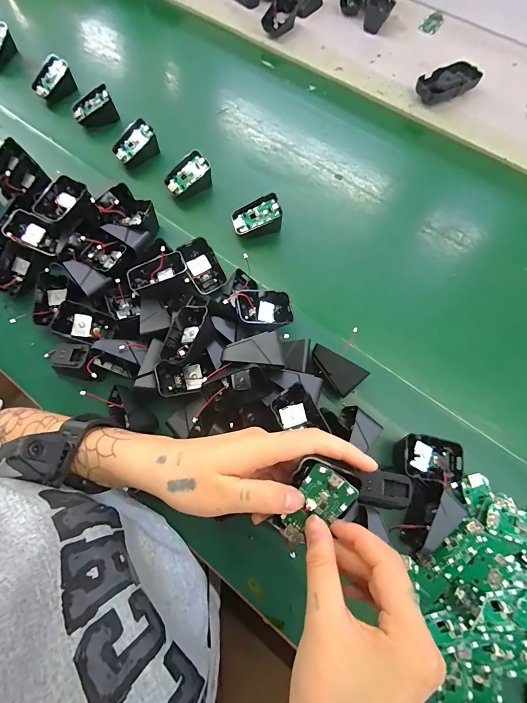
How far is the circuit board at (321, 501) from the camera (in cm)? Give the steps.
Edge pixels: (334, 463), (293, 546)
Physical size ≈ 6.3 cm
Size in the image = √((334 - 293)² + (546 - 463)²) = 93 px
Focal length ≈ 340 px
Depth = focal length · physical size / size in the image = 340 · 6.3 / 93 = 23.0 cm
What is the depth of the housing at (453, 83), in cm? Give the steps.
Edge pixels: (418, 95), (478, 69)
Physical size ≈ 10.9 cm
Size in the image = √((478 - 418)² + (95 - 69)²) = 65 px
Depth = focal length · physical size / size in the image = 340 · 10.9 / 65 = 57.0 cm
